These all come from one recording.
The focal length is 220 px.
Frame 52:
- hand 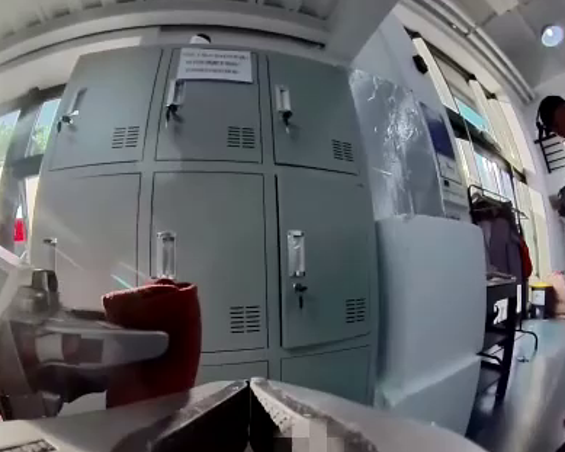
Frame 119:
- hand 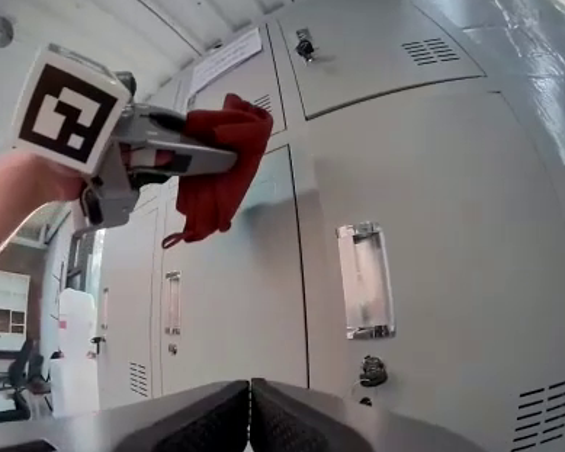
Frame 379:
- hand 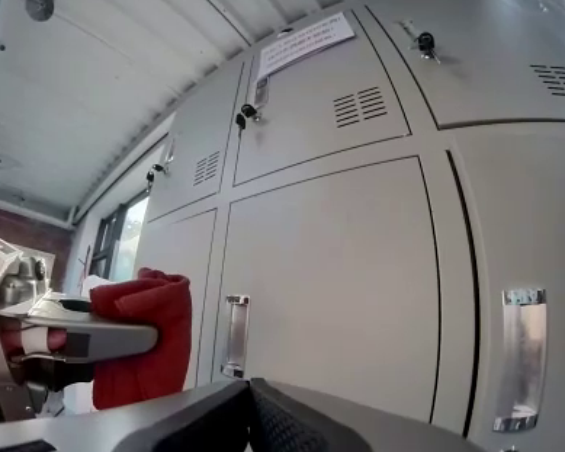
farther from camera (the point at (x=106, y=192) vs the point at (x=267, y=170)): The point at (x=106, y=192)
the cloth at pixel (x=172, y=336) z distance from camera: 6.0 inches
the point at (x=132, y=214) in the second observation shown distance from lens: 18.2 inches
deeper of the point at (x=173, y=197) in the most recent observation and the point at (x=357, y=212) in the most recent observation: The point at (x=173, y=197) in the most recent observation
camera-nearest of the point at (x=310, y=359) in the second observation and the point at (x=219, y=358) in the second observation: The point at (x=310, y=359) in the second observation
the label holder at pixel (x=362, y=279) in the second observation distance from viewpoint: 7.6 inches
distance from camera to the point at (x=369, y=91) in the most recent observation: 11.5 inches
